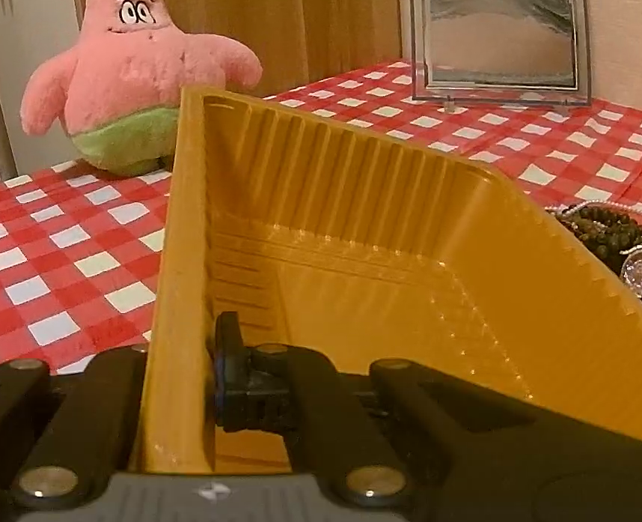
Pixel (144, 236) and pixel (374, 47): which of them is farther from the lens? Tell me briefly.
Pixel (374, 47), by depth.
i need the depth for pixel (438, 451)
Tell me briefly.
Close to 7.5 cm.
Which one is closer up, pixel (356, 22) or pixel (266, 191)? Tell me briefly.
It's pixel (266, 191).
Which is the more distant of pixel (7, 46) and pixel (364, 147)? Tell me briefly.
Pixel (7, 46), it's more distant.
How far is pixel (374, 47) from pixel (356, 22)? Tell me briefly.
Around 5.9 cm.
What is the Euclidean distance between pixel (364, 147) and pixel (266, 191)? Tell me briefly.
Close to 6.0 cm.
